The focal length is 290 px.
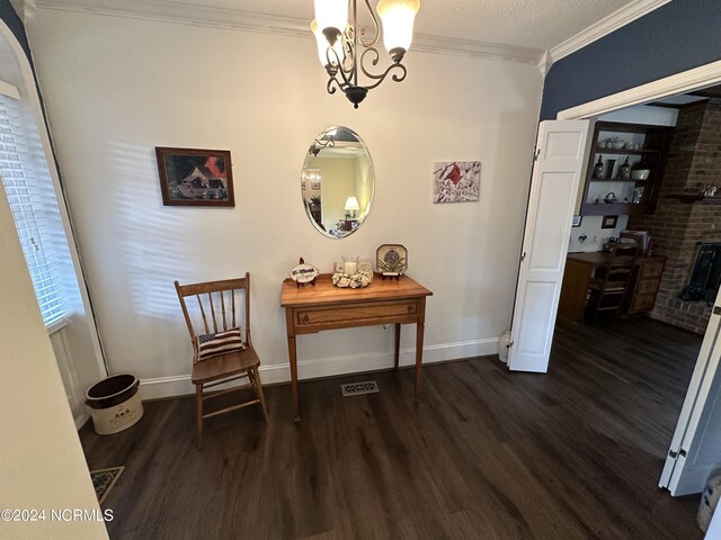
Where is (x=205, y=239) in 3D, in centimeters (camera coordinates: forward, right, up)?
(213, -114, 23)

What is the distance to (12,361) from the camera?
0.59 m

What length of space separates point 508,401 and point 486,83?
2.57 meters

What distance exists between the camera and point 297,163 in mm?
2164

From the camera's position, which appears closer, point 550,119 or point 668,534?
point 668,534

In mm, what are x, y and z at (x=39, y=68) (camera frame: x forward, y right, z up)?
(1757, -1947, 1229)

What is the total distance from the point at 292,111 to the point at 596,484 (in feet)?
9.90

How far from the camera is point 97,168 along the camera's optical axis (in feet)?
6.29

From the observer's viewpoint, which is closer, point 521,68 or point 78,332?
point 78,332

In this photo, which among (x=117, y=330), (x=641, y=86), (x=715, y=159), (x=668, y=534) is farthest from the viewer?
(x=715, y=159)

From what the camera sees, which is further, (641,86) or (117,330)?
(117,330)

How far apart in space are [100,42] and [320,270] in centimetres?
200

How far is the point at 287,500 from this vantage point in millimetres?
1546

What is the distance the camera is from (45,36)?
174cm

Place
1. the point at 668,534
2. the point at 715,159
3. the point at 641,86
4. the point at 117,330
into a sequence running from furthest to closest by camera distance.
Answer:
the point at 715,159
the point at 117,330
the point at 641,86
the point at 668,534

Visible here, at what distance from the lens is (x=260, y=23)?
1919 mm

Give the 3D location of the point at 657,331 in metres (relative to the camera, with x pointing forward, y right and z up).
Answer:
(3.49, 3.59, -0.74)

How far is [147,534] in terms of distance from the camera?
1.39m

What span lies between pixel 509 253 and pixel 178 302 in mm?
2888

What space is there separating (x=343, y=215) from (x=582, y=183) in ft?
10.4

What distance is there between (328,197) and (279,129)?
581mm

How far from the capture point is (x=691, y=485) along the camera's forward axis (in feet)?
5.11

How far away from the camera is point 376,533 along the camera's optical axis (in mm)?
1391
